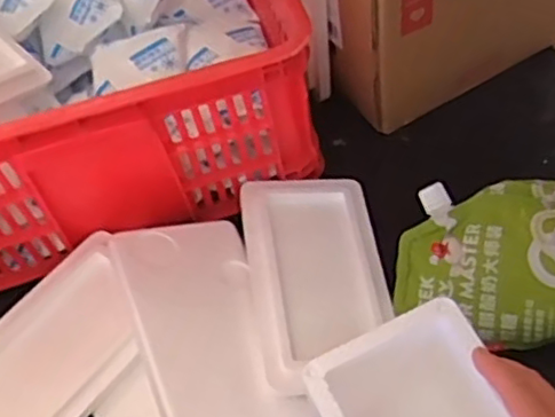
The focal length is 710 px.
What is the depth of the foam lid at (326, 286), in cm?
66.6
